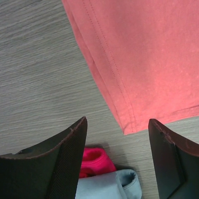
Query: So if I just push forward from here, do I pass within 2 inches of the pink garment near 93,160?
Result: No.
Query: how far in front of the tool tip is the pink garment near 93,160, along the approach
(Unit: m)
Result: Roughly 0.008 metres.
